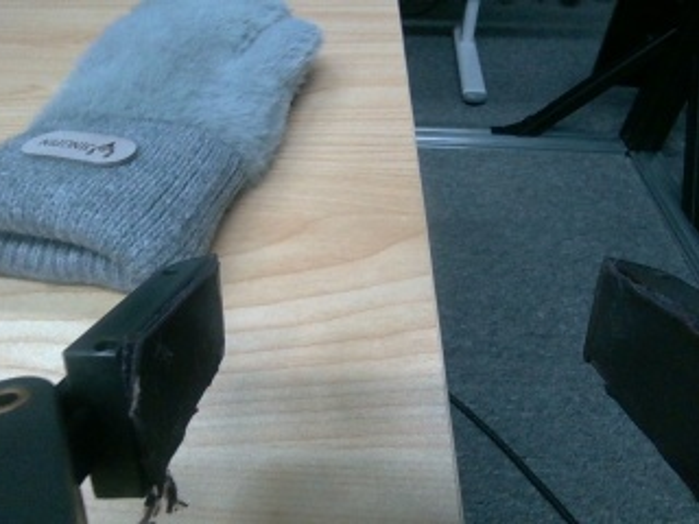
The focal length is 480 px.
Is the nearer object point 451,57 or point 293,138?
point 293,138

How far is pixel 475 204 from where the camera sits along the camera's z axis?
3.486ft

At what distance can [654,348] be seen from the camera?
7.6 centimetres

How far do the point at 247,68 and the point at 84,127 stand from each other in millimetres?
75

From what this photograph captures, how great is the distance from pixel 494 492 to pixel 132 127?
0.683 metres

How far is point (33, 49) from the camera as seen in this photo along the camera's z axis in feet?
0.897

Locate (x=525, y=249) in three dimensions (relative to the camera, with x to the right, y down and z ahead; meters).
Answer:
(0.361, -0.025, 0.966)

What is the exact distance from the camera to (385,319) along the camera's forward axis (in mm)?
145

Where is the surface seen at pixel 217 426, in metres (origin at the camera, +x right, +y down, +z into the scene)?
(-0.034, 0.043, 0.123)

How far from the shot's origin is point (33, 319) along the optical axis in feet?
0.477

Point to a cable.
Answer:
(505, 448)

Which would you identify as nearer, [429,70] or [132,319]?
[132,319]

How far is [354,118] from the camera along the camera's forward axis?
0.725 feet

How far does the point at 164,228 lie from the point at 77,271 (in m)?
0.032

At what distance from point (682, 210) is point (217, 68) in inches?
44.25

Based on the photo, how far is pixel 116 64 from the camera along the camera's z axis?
196 millimetres

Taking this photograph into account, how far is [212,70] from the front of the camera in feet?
0.660

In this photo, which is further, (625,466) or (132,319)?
(625,466)
